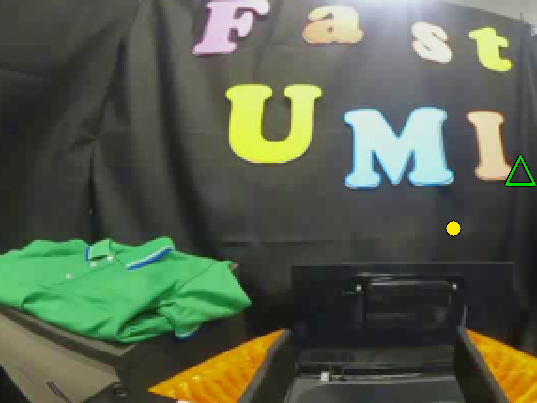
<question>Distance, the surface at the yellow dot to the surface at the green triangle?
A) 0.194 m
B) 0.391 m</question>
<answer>B</answer>
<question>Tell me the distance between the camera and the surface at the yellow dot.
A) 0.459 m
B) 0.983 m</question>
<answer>B</answer>
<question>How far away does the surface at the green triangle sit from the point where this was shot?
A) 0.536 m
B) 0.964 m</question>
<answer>B</answer>
